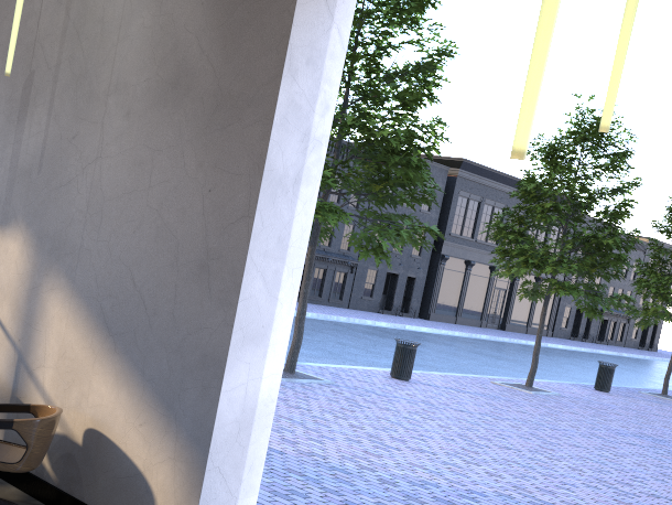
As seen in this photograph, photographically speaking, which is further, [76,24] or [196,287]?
[76,24]

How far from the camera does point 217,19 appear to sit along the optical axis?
606 cm

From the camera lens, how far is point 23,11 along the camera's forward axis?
296 inches

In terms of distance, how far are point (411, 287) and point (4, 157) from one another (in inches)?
1587

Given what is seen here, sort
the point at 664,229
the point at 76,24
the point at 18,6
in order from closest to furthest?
the point at 18,6 → the point at 76,24 → the point at 664,229

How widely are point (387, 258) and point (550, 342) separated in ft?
121

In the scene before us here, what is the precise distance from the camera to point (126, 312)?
20.6ft

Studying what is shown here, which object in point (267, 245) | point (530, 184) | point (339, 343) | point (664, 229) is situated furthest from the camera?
point (664, 229)

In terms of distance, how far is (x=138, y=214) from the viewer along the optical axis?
20.7ft

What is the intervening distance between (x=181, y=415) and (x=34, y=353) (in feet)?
5.42

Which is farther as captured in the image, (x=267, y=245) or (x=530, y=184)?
(x=530, y=184)

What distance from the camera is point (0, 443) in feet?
20.6

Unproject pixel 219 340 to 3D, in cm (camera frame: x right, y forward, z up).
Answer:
(-68, 569, -51)

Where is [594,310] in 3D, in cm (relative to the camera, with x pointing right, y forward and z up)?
(567, 2206, -129)

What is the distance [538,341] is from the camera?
22821 millimetres

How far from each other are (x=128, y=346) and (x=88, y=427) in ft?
2.16

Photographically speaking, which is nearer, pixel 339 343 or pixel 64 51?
pixel 64 51

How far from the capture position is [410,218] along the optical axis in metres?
17.4

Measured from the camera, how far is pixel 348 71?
15.7m

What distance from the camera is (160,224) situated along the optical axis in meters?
6.17

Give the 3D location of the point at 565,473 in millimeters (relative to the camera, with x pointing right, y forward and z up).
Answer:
(2919, 12572, -2819)

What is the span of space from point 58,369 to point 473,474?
235 inches

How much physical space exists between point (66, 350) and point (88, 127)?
5.13 feet
